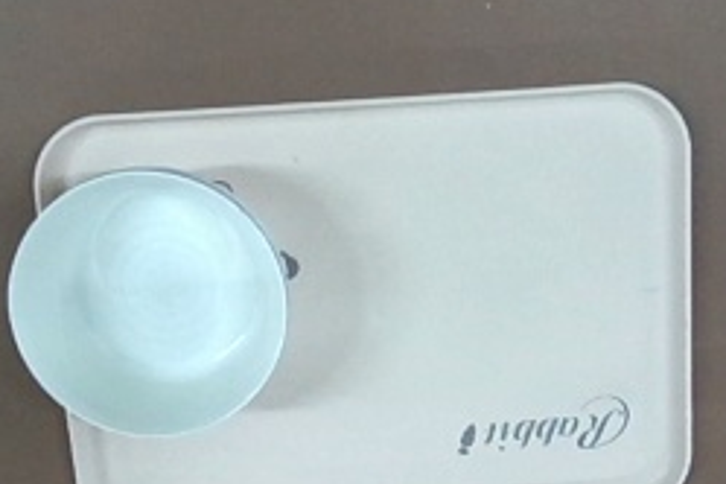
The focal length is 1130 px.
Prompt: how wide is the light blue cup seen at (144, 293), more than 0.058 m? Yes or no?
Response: yes

